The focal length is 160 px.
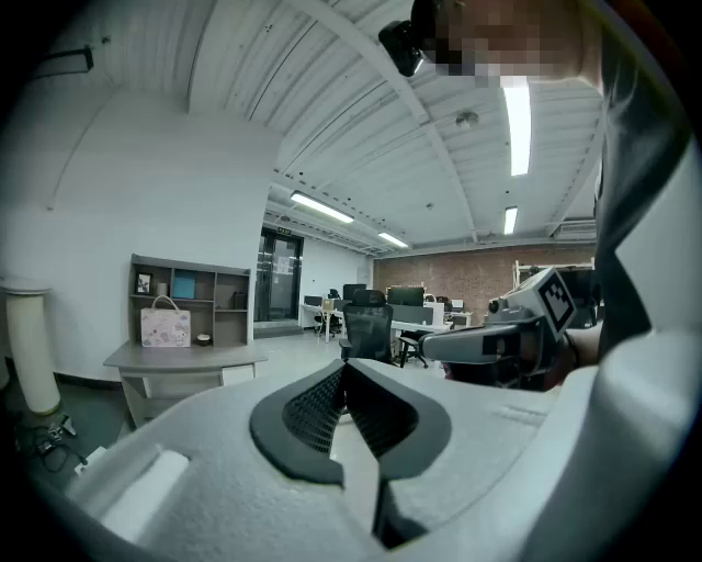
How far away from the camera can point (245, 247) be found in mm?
1270

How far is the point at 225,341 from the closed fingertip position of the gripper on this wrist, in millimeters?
1485

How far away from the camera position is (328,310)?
11.611ft

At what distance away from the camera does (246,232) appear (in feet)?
4.178

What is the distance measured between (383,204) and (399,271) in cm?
296.1

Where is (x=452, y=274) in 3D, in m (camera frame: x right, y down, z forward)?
(3.099, -0.150, 4.412)

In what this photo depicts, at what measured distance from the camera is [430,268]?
4.894 metres

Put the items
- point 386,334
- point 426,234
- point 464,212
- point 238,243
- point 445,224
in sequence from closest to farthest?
point 238,243 → point 386,334 → point 464,212 → point 445,224 → point 426,234

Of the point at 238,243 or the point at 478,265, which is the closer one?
the point at 238,243

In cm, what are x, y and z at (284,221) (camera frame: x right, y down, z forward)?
(-148.4, -139.4, 365.6)

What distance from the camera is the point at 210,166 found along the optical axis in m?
0.997

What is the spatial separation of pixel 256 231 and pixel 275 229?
2.865m

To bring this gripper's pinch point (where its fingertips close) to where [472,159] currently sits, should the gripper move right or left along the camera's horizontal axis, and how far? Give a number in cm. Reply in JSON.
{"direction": "right", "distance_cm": 160.5}

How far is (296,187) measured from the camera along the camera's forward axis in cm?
239.1

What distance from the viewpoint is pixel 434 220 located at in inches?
136.02

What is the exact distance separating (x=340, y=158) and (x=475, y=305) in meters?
4.735

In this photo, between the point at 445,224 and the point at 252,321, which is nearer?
the point at 252,321

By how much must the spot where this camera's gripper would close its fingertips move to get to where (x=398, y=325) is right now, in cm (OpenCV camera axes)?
(73.7, 60.9, 219.5)

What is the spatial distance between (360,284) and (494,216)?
10.857 feet

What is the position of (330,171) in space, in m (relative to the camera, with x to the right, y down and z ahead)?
(-0.252, -1.632, 2.227)

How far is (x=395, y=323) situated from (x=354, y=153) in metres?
2.433

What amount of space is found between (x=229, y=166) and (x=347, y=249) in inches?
182.44

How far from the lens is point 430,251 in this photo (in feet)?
15.800

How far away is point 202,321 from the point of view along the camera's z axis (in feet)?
3.320

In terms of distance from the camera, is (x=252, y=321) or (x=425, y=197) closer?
(x=252, y=321)

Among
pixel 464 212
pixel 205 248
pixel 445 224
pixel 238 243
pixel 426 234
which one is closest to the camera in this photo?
pixel 205 248

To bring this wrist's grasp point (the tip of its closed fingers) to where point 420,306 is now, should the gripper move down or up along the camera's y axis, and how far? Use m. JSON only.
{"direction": "down", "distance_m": 0.327}
